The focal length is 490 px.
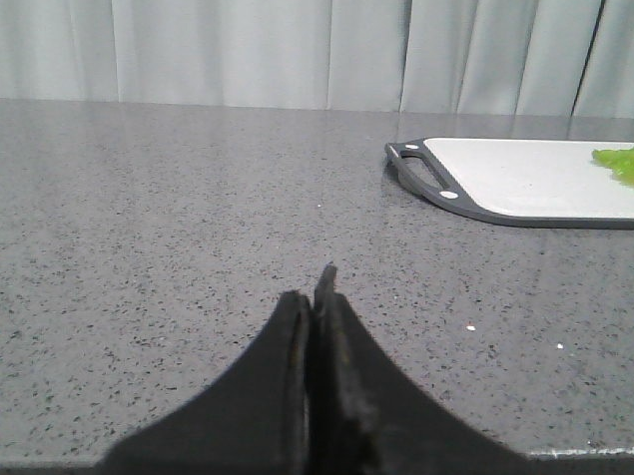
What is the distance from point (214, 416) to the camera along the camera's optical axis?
67 mm

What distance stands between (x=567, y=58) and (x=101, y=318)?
766 millimetres

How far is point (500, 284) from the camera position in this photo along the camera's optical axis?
0.303 meters

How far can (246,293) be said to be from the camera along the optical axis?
0.283 metres

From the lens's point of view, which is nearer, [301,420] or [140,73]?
[301,420]

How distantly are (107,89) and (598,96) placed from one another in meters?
0.768

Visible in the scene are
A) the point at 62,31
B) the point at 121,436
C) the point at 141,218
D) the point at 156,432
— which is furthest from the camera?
the point at 62,31

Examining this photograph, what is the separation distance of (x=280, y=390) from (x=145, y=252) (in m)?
0.269

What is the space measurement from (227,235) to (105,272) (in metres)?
0.085

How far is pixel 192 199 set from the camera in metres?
0.409

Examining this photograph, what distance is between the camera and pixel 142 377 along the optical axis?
0.725 ft

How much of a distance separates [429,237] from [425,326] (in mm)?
110

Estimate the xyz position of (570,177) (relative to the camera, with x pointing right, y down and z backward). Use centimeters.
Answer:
(24.8, -5.9, -47.9)

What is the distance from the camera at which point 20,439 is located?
189 millimetres

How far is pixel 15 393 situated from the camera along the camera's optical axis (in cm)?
21.0

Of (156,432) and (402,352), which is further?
(402,352)

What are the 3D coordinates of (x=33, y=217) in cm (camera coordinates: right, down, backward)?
(-21.0, -1.5, -36.5)

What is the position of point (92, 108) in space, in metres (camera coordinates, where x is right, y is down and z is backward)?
(-0.320, -0.185, -0.697)

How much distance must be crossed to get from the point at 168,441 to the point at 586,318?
0.897 ft

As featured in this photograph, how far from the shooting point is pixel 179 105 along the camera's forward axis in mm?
742

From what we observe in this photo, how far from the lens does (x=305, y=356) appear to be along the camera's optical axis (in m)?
0.106

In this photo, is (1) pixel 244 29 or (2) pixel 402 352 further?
(1) pixel 244 29

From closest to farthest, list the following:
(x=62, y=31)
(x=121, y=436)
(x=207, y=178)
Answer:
(x=121, y=436), (x=207, y=178), (x=62, y=31)
